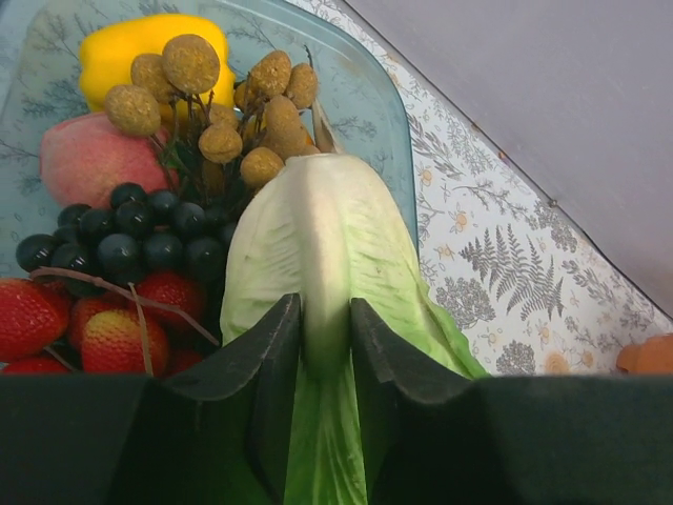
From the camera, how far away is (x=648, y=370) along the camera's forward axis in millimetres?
443

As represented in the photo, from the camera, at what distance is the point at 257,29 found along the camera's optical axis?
0.359 meters

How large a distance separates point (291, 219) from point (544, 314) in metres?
0.396

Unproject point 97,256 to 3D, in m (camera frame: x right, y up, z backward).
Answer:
(-0.108, 0.000, -0.191)

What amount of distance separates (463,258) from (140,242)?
30.9 cm

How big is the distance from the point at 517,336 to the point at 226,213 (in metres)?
0.335

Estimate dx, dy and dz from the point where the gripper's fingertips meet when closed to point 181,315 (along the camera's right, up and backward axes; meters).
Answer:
(-0.072, -0.011, -0.055)

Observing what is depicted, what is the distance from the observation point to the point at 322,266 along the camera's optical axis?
0.443ft

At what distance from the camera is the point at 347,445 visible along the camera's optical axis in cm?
12.6

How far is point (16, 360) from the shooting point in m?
0.180

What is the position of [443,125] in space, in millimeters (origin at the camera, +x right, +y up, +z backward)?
(124, 141, -443)

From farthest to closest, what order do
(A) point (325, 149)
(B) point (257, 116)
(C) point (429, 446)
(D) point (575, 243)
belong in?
(D) point (575, 243) → (A) point (325, 149) → (B) point (257, 116) → (C) point (429, 446)

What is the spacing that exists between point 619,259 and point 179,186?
564mm

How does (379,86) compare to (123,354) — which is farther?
(379,86)

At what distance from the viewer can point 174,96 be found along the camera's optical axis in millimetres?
217

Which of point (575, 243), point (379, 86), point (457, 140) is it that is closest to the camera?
point (379, 86)

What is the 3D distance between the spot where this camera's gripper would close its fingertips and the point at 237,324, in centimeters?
3.3

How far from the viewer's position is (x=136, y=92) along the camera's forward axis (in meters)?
0.192

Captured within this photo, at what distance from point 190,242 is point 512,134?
1.366 ft

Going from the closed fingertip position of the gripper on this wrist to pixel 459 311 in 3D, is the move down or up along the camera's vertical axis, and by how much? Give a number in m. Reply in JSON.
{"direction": "down", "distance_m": 0.035}

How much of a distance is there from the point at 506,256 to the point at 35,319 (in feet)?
1.355

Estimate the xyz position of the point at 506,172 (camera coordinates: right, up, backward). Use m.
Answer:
(0.205, 0.097, -0.472)

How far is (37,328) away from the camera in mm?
180

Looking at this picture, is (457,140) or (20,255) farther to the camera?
(457,140)

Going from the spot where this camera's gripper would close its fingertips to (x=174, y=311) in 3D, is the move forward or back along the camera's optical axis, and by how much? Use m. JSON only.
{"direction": "forward", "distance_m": 0.051}

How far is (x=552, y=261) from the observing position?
1.551ft

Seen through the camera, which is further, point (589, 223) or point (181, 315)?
point (589, 223)
